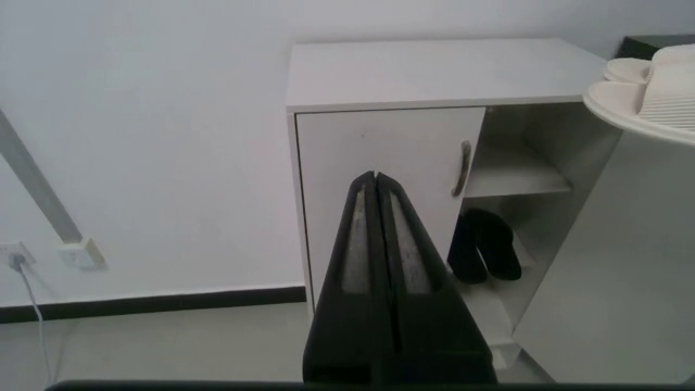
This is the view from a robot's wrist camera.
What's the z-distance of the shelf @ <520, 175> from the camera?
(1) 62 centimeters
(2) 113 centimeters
(1)
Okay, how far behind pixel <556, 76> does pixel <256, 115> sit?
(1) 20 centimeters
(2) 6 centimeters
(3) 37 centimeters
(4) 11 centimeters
(1)
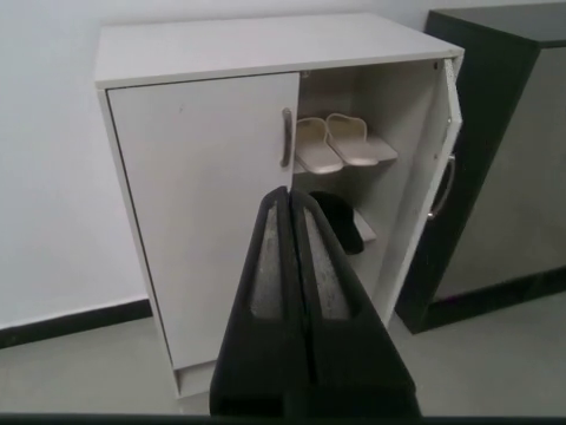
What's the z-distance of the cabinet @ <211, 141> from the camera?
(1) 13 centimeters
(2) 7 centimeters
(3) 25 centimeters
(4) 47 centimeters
(4)
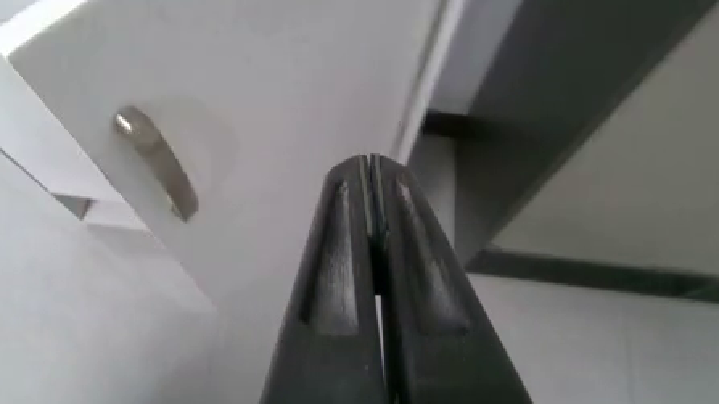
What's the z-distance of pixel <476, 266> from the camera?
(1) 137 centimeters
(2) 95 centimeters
(2)
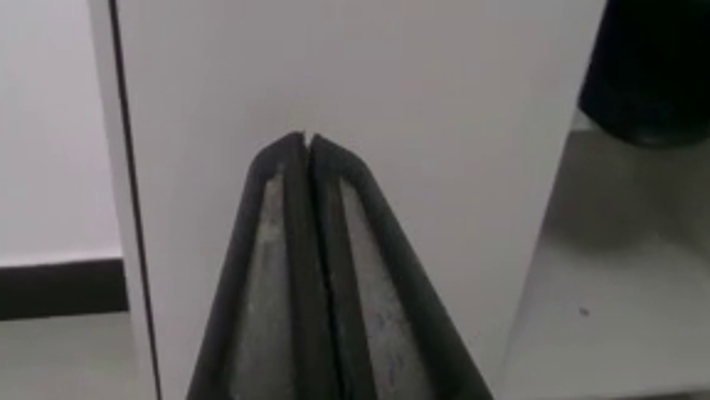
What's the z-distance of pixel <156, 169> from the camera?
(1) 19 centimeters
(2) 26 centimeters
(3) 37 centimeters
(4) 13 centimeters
(3)
